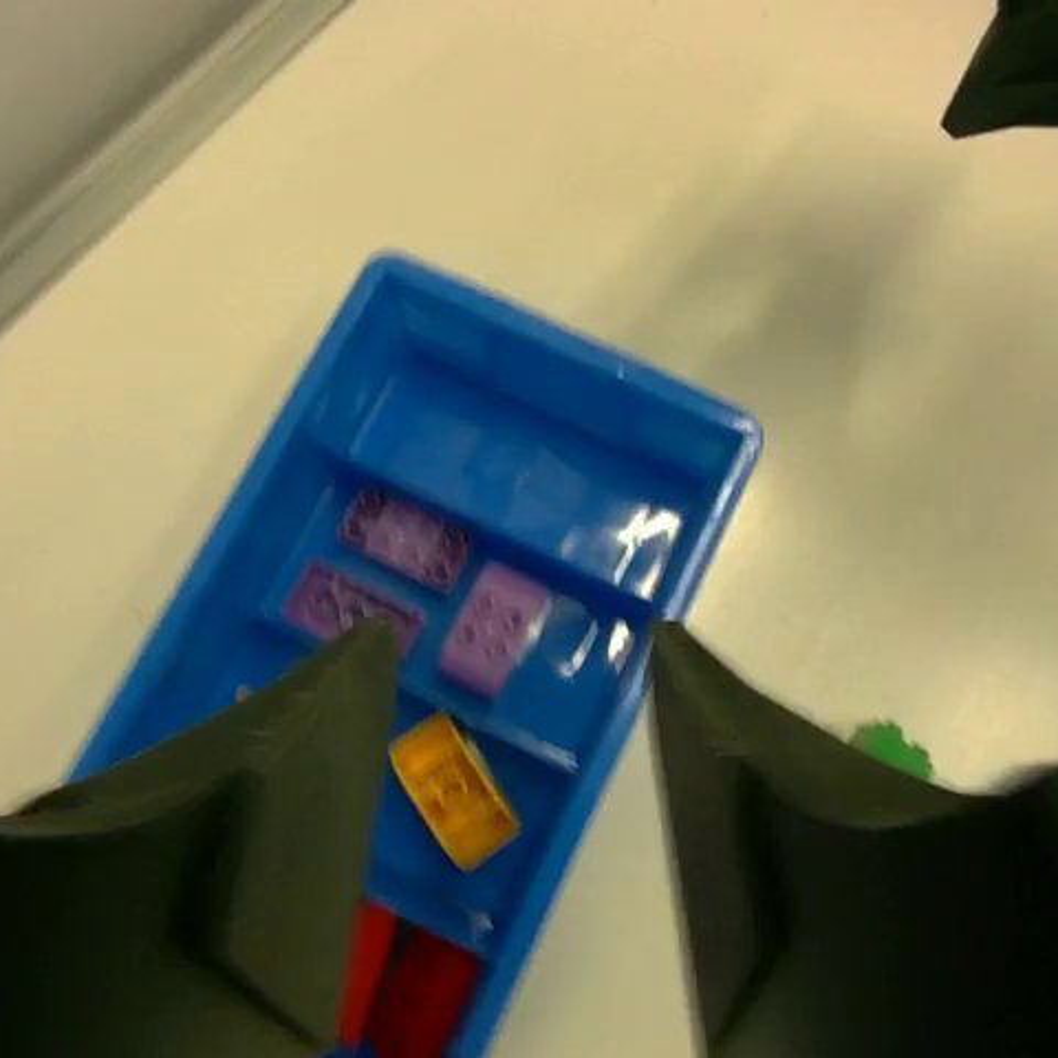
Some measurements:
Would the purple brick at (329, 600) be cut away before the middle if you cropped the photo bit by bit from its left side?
Yes.
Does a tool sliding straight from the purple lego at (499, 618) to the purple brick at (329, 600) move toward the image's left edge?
Yes.
